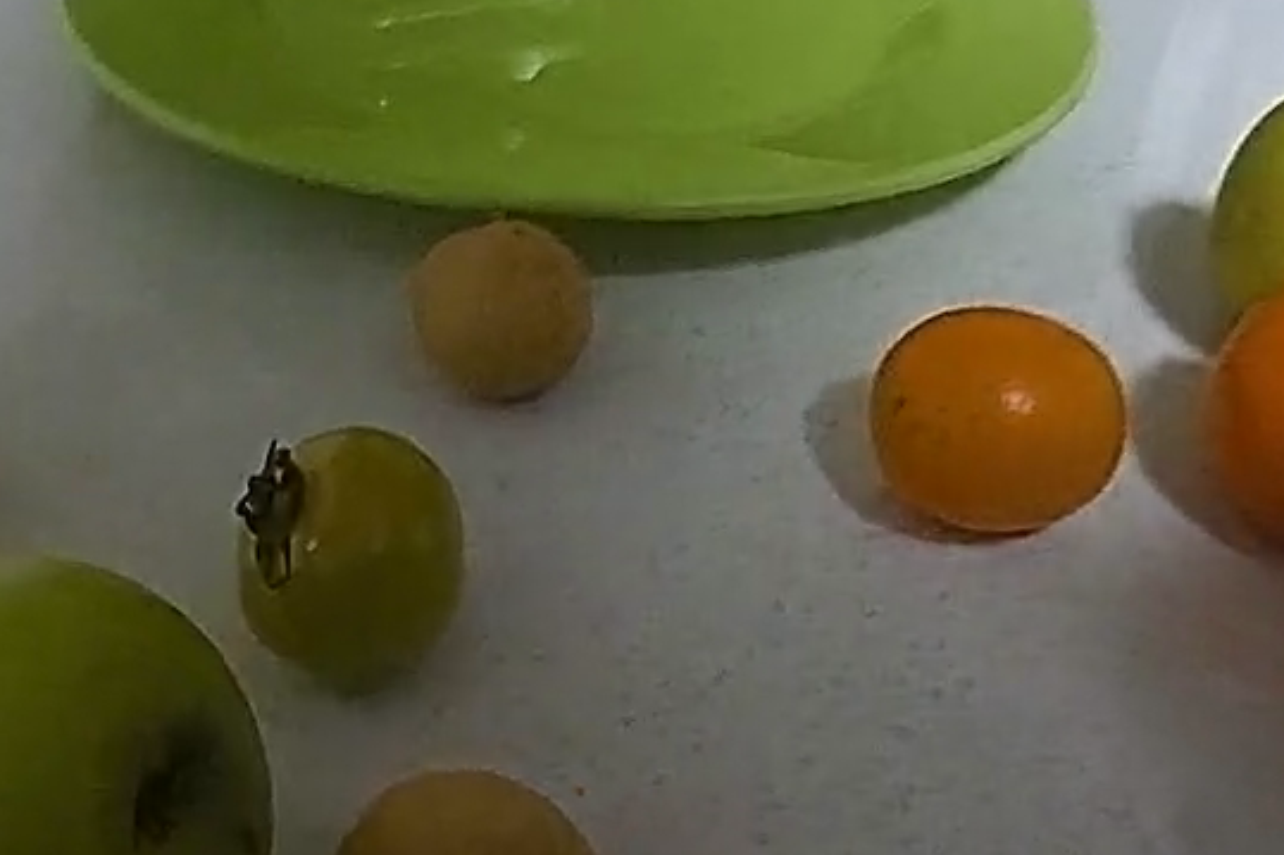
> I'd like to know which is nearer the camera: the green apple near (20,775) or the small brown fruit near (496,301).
the green apple
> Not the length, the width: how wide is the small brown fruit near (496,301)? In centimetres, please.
2.6 centimetres
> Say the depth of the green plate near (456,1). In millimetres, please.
305 millimetres
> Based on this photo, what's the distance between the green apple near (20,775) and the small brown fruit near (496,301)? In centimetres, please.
10.8 centimetres
